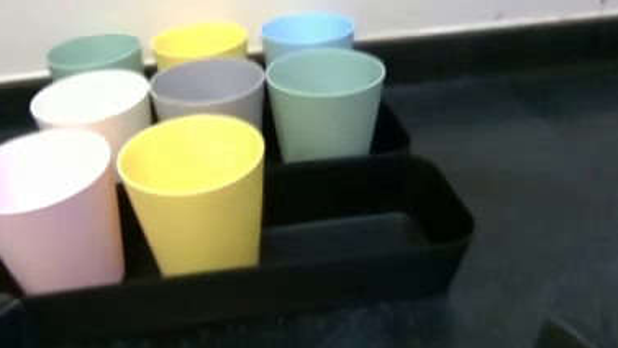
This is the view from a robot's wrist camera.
Prompt: If the pink cup at (56, 166) shifted slightly left in the frame, would the horizontal distance between the pink cup at (56, 166) and the pale green cup at (322, 81) shrink?
Response: no

Prompt: To put the pink cup at (56, 166) at the image centre by sliding the object itself, should it move right or left?
Response: right

Prompt: In the camera image, is it false that the pale green cup at (322, 81) isn't on the yellow cup at (190, 160)'s left?
Response: no

